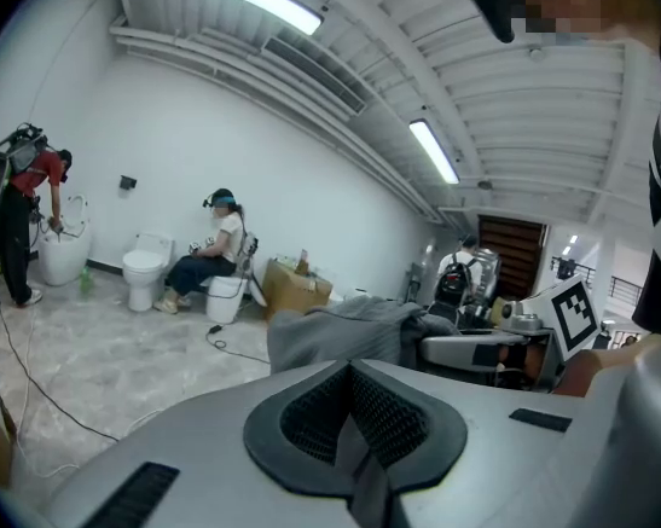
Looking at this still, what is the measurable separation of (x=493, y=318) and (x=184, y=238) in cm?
429.5

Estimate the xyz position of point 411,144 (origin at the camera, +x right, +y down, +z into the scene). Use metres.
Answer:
(1.132, -1.753, 2.246)

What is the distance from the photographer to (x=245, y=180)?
80.39 inches

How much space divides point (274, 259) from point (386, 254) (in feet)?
7.253

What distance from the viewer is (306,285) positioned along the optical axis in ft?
6.300

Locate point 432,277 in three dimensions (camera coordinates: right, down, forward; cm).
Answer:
(272.2, 34.3, 448.0)

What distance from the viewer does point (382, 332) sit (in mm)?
145

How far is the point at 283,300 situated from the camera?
182.9 cm

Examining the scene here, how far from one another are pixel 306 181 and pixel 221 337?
2.123 m

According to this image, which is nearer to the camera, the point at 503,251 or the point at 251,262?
the point at 251,262

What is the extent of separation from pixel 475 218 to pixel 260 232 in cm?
387.0

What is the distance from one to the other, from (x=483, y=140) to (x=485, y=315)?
2430 mm

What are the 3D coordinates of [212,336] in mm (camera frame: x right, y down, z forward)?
(-1027, 608, 1378)

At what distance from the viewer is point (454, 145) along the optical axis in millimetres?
1852

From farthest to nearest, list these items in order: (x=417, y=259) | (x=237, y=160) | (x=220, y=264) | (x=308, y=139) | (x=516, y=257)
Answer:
(x=417, y=259) > (x=516, y=257) > (x=308, y=139) > (x=237, y=160) > (x=220, y=264)

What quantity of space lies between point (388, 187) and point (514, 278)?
3351mm

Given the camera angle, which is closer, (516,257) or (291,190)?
(291,190)

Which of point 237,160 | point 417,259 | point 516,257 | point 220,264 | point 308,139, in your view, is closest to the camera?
point 220,264

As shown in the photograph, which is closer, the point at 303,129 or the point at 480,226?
the point at 303,129

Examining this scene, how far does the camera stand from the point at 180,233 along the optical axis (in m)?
1.792

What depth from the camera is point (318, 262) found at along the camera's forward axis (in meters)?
2.813

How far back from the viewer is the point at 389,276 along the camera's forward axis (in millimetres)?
3782

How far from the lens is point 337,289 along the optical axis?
3.117 m
